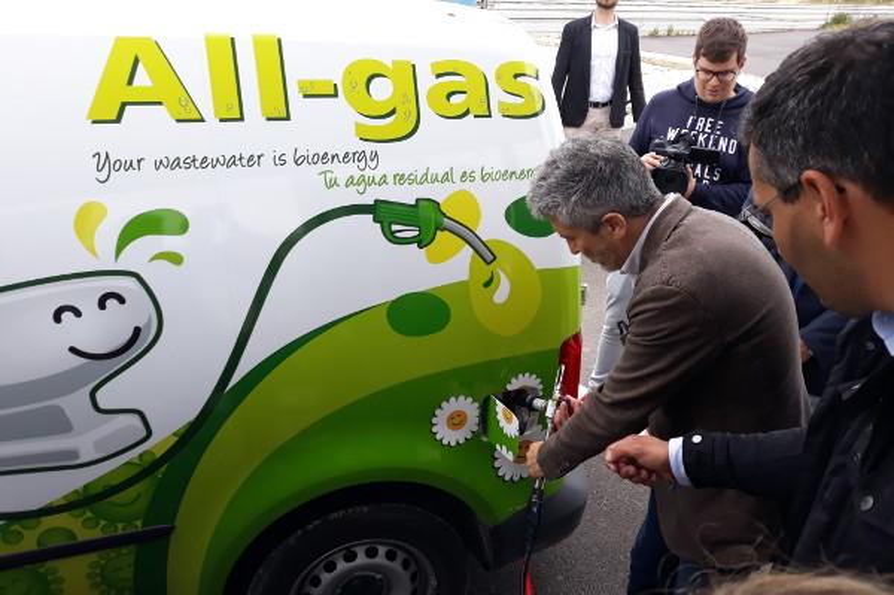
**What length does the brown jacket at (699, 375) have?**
65 cm end to end.

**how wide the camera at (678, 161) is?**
Best guess: 16 cm.

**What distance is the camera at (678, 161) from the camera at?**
About 327 cm from the camera.

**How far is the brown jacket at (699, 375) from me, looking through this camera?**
201 cm from the camera.

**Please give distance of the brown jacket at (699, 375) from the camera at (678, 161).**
The distance is about 140 cm.

